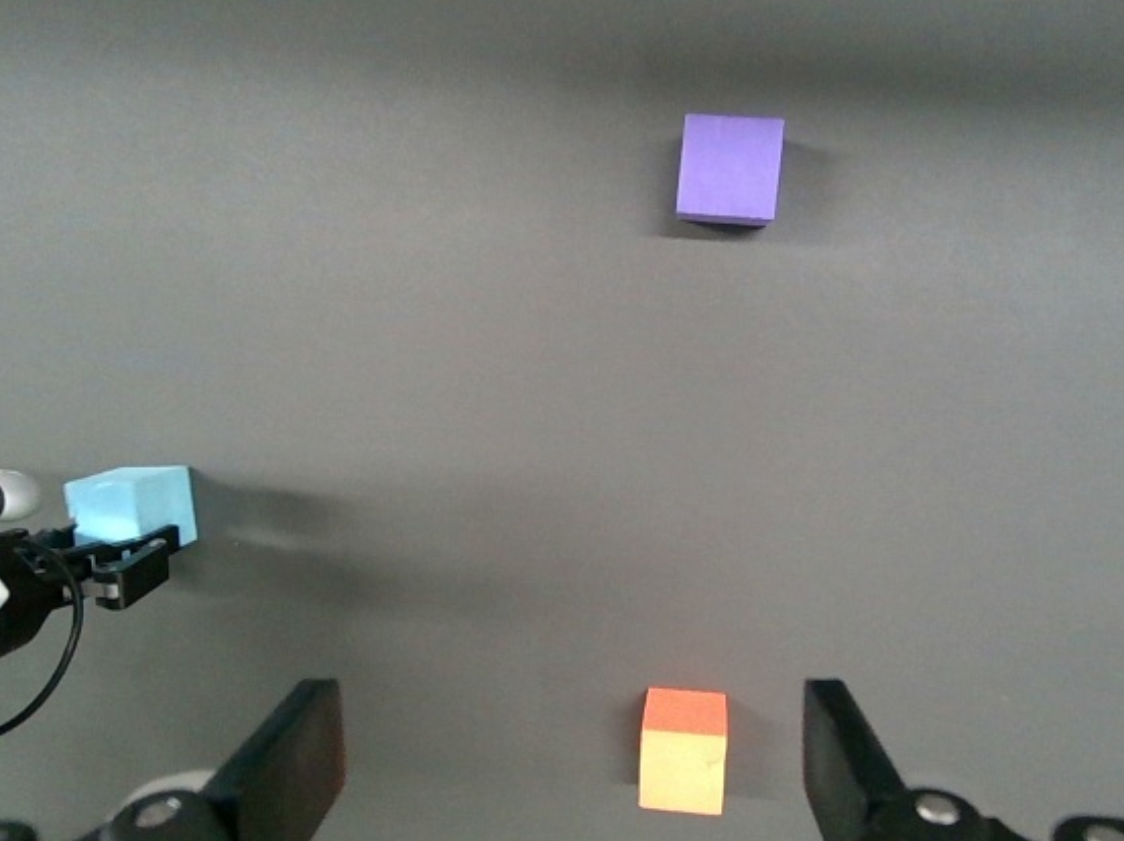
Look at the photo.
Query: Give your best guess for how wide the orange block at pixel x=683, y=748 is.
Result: 6.3 cm
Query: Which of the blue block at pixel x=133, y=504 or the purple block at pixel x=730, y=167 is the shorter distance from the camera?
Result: the purple block
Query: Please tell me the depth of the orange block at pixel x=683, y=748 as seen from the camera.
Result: 55.6 cm
